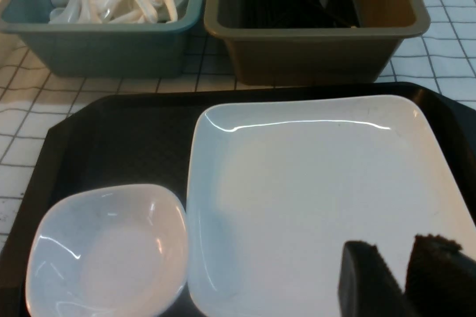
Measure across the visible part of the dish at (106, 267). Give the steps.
True size: about 12.5 cm
Edge pixels: (31, 250), (187, 250)
Apparent size = 187 - 31 = 156 px
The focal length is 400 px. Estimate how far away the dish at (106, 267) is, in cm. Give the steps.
Distance = focal length * true size / apparent size = 400 * 12.5 / 156 = 32.1 cm
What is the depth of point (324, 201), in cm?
38.6
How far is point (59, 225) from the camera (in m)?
0.35
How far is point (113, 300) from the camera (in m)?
0.33
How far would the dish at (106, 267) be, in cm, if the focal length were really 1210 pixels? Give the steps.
Distance = focal length * true size / apparent size = 1210 * 12.5 / 156 = 97.0 cm
